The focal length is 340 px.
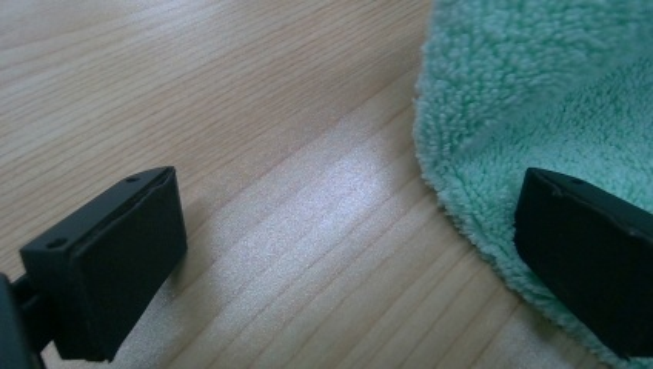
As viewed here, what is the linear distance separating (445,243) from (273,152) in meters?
0.059

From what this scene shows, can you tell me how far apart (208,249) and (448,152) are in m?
0.072

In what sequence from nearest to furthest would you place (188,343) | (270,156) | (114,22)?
(188,343) → (270,156) → (114,22)

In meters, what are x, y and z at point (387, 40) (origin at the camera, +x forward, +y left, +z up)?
(0.126, -0.023, 0.055)

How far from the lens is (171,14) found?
0.425 feet

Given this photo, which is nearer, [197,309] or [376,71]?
[197,309]

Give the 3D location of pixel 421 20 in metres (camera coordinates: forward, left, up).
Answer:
(0.131, -0.037, 0.065)

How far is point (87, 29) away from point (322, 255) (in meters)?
0.123

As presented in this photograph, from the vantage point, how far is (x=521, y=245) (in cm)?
8.3

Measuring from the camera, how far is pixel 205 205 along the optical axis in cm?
9.9

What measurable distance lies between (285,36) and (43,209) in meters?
0.097

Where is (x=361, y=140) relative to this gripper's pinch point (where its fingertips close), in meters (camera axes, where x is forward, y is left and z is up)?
(0.001, -0.006, 0.010)

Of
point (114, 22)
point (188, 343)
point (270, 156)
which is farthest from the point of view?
point (114, 22)

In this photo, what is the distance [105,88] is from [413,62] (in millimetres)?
110

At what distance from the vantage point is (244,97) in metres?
0.115

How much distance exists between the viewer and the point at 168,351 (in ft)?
0.276

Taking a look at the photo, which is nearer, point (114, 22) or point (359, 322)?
point (359, 322)

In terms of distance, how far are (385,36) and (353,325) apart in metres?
0.103

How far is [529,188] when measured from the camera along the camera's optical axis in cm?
8.0

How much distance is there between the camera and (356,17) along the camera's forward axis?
131 millimetres

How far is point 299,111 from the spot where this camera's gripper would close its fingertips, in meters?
0.025

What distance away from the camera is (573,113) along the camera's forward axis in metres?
0.095

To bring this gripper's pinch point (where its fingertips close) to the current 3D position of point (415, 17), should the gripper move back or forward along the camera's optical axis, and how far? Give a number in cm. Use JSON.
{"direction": "forward", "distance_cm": 2.4}

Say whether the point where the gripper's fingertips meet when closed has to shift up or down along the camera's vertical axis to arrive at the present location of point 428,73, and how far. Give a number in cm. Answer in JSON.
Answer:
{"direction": "up", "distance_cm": 2.5}

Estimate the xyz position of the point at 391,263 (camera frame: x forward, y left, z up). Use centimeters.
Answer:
(9.4, -1.8, -2.2)

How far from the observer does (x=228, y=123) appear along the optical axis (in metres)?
0.111
